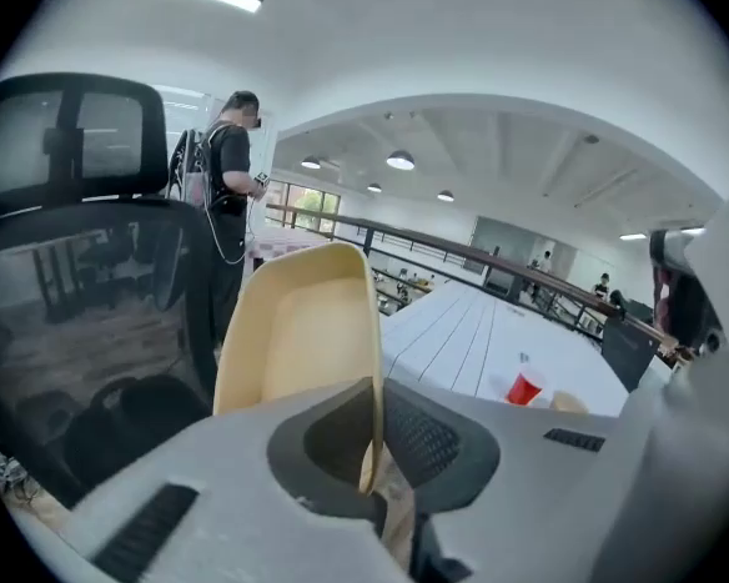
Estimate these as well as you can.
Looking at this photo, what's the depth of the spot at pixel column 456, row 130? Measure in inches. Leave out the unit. 117.3
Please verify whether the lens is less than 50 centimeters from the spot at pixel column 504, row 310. No.
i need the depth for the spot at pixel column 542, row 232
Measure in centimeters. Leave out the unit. 409.2
